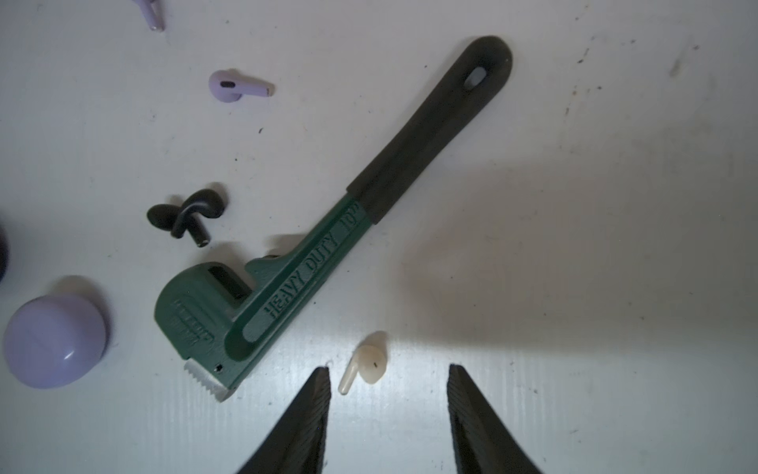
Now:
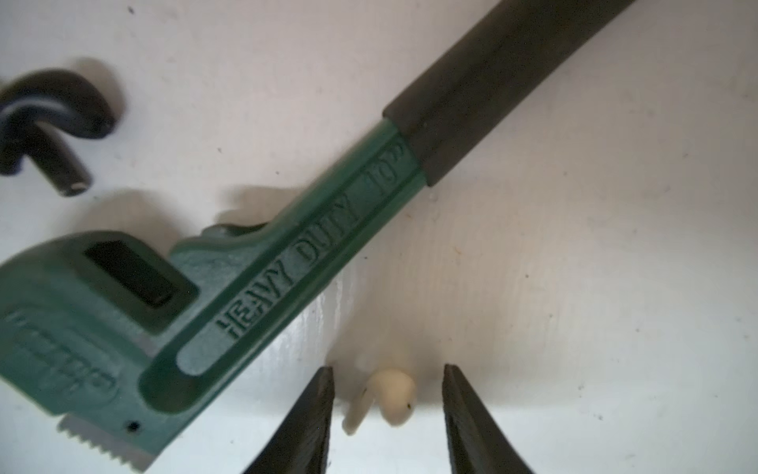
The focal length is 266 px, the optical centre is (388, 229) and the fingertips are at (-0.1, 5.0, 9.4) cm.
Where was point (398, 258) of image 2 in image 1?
[367, 270]
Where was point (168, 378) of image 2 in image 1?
[238, 341]
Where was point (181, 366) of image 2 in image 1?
[244, 336]
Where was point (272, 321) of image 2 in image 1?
[293, 306]
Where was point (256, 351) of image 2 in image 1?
[283, 323]
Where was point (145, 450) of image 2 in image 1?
[223, 385]
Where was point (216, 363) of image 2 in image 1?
[263, 333]
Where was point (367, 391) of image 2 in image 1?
[352, 360]
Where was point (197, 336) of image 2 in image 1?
[254, 317]
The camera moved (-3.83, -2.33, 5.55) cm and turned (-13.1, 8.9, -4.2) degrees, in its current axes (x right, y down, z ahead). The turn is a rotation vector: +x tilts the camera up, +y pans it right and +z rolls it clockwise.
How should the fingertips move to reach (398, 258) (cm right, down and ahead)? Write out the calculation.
In image 1: (367, 270)
Lens distortion: small
With the camera's turn undone = (367, 270) rotated by (13.1, -8.9, 4.2) degrees = (324, 206)
Parallax in x = 324 − 398 = -74 px
Pixels from centre = 324 − 388 = -64 px
Depth = (focal length × move right − pixels from centre × move ahead) / parallax = (266 × (-3.83) − (-64) × 5.55) / (-74) = (-1018.78 − (-355.2)) / (-74) = -663.58 / (-74) = 9.0 cm
Right of the camera = (x − centre x) × depth / focal length = (398 − 388) × 9.0 / 266 = 0.3 cm
Down from the camera = (y − centre y) × depth / focal length = (258 − 229) × 9.0 / 266 = 1.0 cm
Offset = (right, down, depth) − fingertips = (0.3, 1.0, 9.0) − (-0.1, 5.0, 9.4) = (0.4, -4.0, -0.4) cm
Between the fingers? no
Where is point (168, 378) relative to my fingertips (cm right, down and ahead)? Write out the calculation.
In image 1: (238, 341)
Lens distortion: small
With the camera's turn undone = (238, 341) rotated by (13.1, -8.9, 4.2) degrees = (184, 270)
Parallax in y = 270 − 378 = -108 px
Pixels from centre = 270 − 229 = 41 px
Depth = (focal length × move down − pixels from centre × move ahead) / parallax = (266 × (-2.33) − 41 × 5.55) / (-108) = (-619.78 − 227.55) / (-108) = -847.33 / (-108) = 7.8 cm
Right of the camera ≈ -6.5 cm
Down from the camera ≈ 4.1 cm
Offset = (right, down, depth) − fingertips = (-6.5, 4.1, 7.8) − (-0.1, 5.0, 9.4) = (-6.4, -0.9, -1.6) cm
Between the fingers? no
